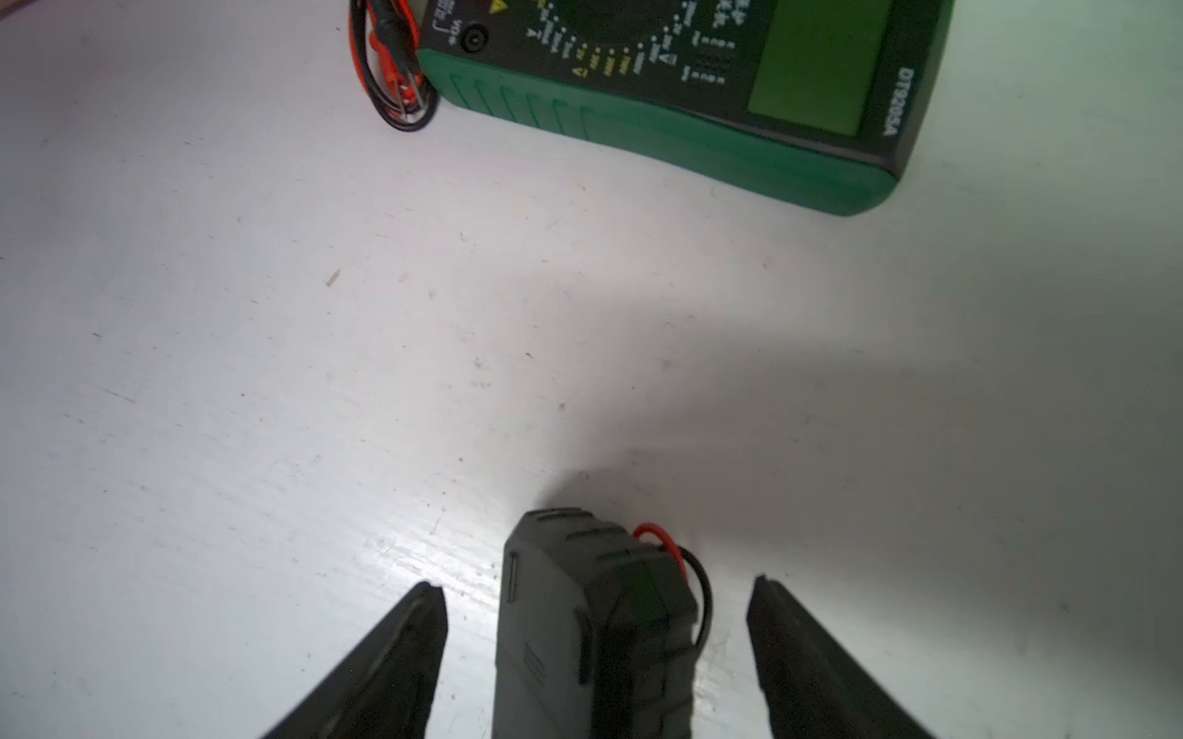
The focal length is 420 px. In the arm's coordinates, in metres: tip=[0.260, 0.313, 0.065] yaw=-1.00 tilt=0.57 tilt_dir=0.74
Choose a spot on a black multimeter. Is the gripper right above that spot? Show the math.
Black multimeter: pixel (594, 626)
Spot straight below the gripper: (596, 602)
Offset right in the image ≈ 0.000 m
Offset up in the image ≈ -0.004 m
Image right, in the arm's axes = (cos(yaw), sin(yaw)) = (cos(-1.00), sin(-1.00)) = (0.540, -0.841)
Image up, in the arm's axes = (-sin(yaw), cos(yaw)) = (0.841, 0.540)
Move = offset right · image right + offset up · image up = 0.000 · (0.540, -0.841) + (-0.004) · (0.841, 0.540) = (-0.003, -0.002) m
Goal = tip + move = (0.260, 0.313) + (-0.003, -0.002) = (0.257, 0.311) m
Distance to move = √((-0.003)² + (-0.002)²) = 0.004 m
Lined up (within 0.02 m)? 0.004 < 0.02, so yes
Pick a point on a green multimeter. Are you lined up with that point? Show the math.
Green multimeter: pixel (671, 96)
Spot straight below the gripper: (596, 602)
Offset right in the image ≈ 0.020 m
Offset up in the image ≈ 0.133 m
Image right, in the arm's axes = (cos(yaw), sin(yaw)) = (cos(-1.00), sin(-1.00)) = (0.540, -0.841)
Image up, in the arm's axes = (-sin(yaw), cos(yaw)) = (0.841, 0.540)
Move = offset right · image right + offset up · image up = 0.020 · (0.540, -0.841) + 0.133 · (0.841, 0.540) = (0.123, 0.055) m
Goal = tip + move = (0.260, 0.313) + (0.123, 0.055) = (0.383, 0.368) m
Distance to move = √(0.123² + 0.055²) = 0.135 m
Lined up (within 0.02 m)? 0.135 ≥ 0.02, so no
